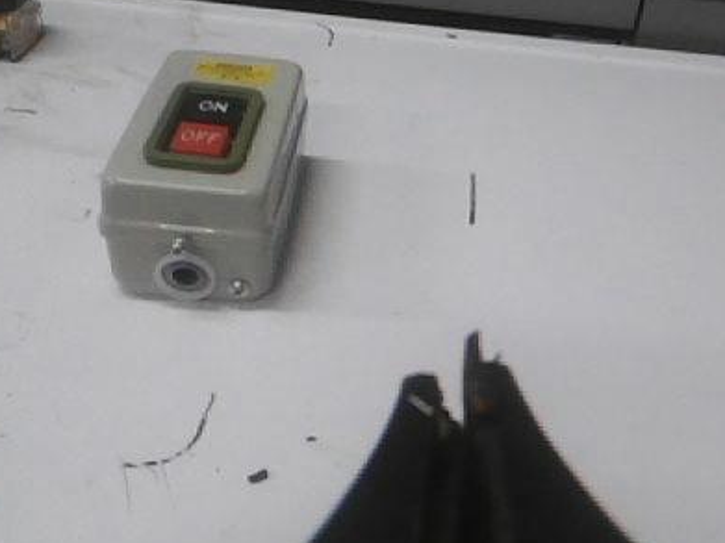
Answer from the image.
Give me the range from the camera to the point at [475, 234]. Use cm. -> 37.8 cm
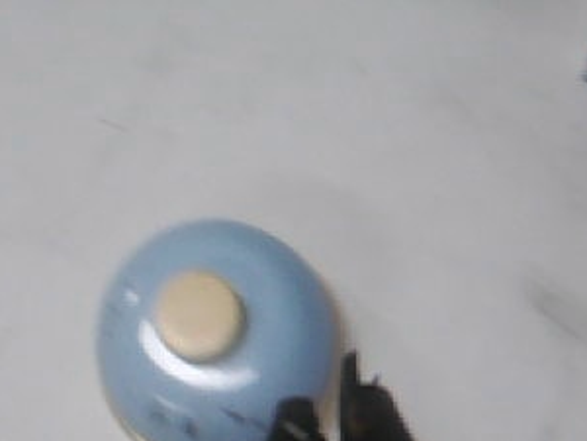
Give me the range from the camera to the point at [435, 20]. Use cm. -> 28.7 cm
